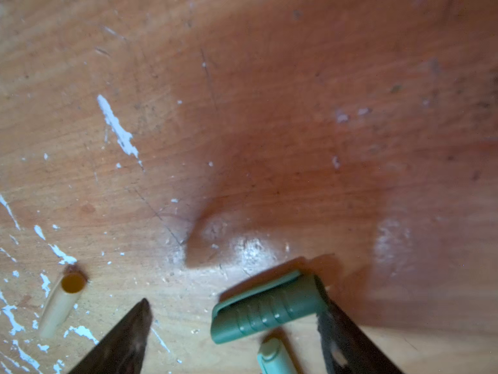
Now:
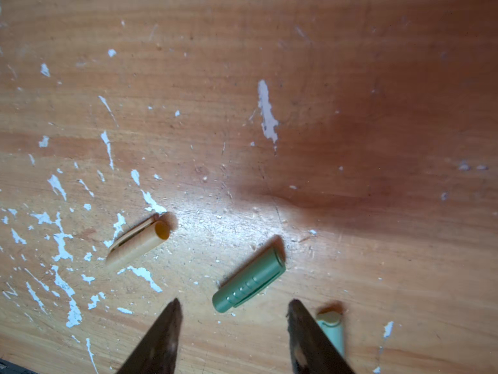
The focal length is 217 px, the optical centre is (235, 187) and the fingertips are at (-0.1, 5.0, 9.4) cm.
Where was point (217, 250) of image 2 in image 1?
[135, 291]
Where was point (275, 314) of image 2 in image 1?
[219, 353]
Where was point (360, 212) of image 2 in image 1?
[252, 210]
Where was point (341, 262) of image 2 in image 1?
[259, 275]
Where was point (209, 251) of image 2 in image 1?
[129, 294]
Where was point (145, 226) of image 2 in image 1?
[58, 283]
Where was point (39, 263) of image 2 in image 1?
[2, 340]
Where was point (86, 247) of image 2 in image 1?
[30, 315]
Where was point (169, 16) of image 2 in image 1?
[3, 63]
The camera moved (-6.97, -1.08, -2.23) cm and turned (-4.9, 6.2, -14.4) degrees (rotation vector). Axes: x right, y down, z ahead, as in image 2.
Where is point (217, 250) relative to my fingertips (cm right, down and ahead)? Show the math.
In image 1: (135, 291)
Lens distortion: small
Corrected for the turn = (135, 291) rotated by (4.9, -6.2, 14.4) degrees = (87, 243)
Shift in x = 87 - 217 = -130 px
Pixels from centre = 87 - 235 = -148 px
Depth = (focal length * move right - pixels from centre * move ahead) / shift = (217 * (-6.97) - (-148) * (-2.23)) / (-130) = (-1512.49 - 330.04) / (-130) = -1842.53 / (-130) = 14.2 cm
Right of the camera ~ -1.2 cm
Down from the camera ~ 3.8 cm
From the fingertips = (right, down, depth) - fingertips = (-1.2, 3.8, 14.2) - (-0.1, 5.0, 9.4) = (-1.1, -1.2, 4.8) cm
Between the fingers? no
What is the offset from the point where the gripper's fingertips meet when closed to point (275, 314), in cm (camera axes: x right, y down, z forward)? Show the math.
In image 1: (219, 353)
Lens distortion: small
Corrected for the turn = (219, 353) rotated by (4.9, -6.2, 14.4) degrees = (160, 317)
Shift in x = 160 - 275 = -115 px
Pixels from centre = 160 - 235 = -75 px
Depth = (focal length * move right - pixels from centre * move ahead) / shift = (217 * (-6.97) - (-75) * (-2.23)) / (-115) = (-1512.49 - 167.25) / (-115) = -1679.74 / (-115) = 14.6 cm
Right of the camera ~ 2.7 cm
Down from the camera ~ 8.0 cm
From the fingertips = (right, down, depth) - fingertips = (2.7, 8.0, 14.6) - (-0.1, 5.0, 9.4) = (2.8, 3.0, 5.2) cm
Between the fingers? no
